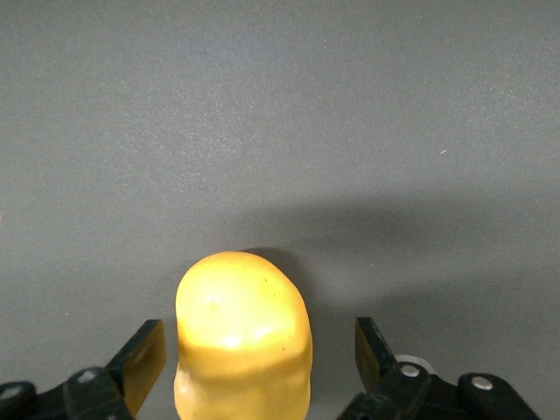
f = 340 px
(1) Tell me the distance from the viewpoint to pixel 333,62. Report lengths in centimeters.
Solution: 17.0 centimeters
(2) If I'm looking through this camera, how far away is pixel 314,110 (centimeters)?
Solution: 17.3 centimeters
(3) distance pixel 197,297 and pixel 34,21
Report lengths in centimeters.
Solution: 16.5 centimeters
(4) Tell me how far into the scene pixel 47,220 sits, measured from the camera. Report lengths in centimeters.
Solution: 18.0 centimeters
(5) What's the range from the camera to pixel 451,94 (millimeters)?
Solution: 170 millimeters
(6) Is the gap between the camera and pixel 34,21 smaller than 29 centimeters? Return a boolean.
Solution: true
